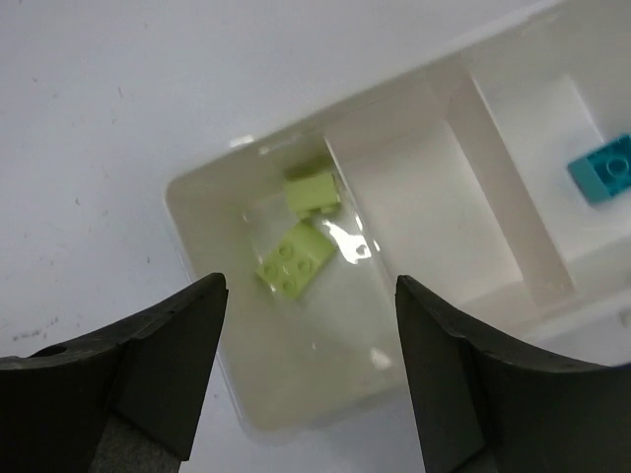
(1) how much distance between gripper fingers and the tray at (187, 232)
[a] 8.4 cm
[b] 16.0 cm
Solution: [a]
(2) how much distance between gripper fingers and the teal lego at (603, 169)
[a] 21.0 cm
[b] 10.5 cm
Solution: [a]
